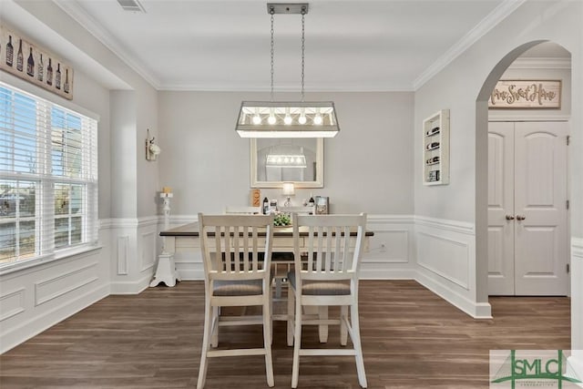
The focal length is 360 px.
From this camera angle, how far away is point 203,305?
12.1 feet

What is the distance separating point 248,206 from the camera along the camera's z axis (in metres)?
4.89

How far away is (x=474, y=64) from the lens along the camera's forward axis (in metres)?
3.39

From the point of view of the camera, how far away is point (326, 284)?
229cm

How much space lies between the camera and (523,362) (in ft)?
8.10

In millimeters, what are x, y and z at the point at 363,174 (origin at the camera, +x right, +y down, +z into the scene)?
(1006, -278, 4945)

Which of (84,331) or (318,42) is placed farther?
(318,42)

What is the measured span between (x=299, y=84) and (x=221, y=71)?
3.53ft

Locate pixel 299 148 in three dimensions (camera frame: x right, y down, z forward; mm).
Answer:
(86, -505, 3949)

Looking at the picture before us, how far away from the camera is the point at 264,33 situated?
333 cm

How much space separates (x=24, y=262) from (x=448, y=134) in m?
4.10

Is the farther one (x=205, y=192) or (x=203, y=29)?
(x=205, y=192)

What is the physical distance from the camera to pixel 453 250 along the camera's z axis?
12.4ft

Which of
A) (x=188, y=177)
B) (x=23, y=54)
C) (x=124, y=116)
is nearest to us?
(x=23, y=54)

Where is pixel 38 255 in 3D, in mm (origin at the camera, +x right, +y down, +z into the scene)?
(-2100, 507, 2957)

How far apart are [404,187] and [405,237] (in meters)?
0.70

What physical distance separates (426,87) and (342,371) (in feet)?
11.9

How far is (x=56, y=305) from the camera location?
3148mm

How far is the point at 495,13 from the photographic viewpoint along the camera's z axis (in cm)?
296

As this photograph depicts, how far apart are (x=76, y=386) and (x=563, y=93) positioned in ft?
17.1

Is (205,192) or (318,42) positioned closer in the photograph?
(318,42)

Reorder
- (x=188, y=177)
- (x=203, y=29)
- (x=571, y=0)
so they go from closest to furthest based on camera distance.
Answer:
(x=571, y=0)
(x=203, y=29)
(x=188, y=177)

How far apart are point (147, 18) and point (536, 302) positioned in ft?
15.5
